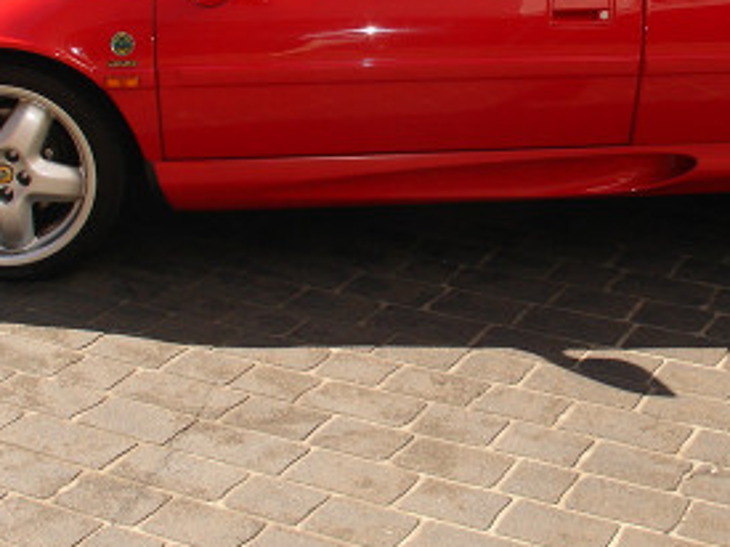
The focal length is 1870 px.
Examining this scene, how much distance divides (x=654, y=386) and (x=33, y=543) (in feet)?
5.40

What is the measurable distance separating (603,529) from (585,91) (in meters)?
1.59

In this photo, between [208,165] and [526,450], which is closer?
[526,450]

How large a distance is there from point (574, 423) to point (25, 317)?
5.34 feet

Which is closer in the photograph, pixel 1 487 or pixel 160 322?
pixel 1 487

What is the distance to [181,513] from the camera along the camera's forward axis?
4.29m

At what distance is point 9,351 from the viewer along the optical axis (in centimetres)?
510

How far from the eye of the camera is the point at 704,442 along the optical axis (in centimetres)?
457

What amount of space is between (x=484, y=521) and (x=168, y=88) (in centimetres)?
174

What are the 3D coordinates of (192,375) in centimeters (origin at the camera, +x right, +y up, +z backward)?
(-45, -27, -495)

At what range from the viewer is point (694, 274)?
5548 millimetres

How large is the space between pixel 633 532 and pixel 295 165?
67.3 inches

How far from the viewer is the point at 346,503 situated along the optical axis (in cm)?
433

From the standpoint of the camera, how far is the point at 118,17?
528cm

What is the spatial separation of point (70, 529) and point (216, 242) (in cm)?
173

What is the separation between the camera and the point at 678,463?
14.7ft

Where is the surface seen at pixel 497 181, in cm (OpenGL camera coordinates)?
(39, 27, -547)

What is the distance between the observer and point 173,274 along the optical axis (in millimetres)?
5589

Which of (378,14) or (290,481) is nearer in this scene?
(290,481)

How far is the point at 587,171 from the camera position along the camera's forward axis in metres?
5.49

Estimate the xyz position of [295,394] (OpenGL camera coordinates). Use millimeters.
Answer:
(-176, -309, -4832)
